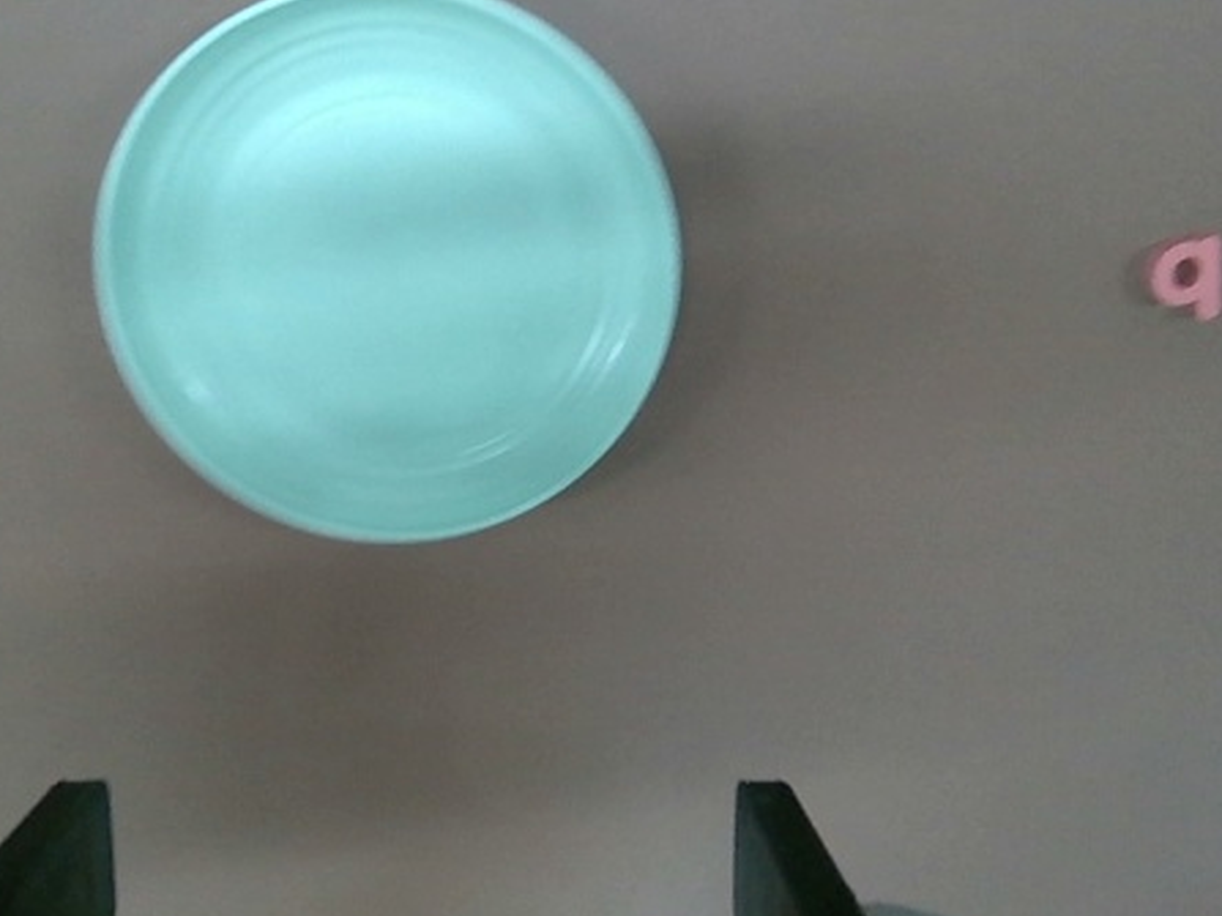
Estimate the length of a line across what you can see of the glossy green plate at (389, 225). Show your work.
True size ~ 19.6 cm
Edge pixels: (97, 259), (679, 259)
Size in the image = 679 - 97 = 582 px
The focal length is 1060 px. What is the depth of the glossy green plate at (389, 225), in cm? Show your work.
Depth = focal length * true size / size in the image = 1060 * 19.6 / 582 = 35.7 cm
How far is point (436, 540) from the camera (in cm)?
42.4
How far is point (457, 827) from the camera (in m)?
0.47
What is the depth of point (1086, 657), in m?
0.45
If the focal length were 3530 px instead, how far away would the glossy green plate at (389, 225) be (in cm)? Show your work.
Depth = focal length * true size / size in the image = 3530 * 19.6 / 582 = 118.9 cm
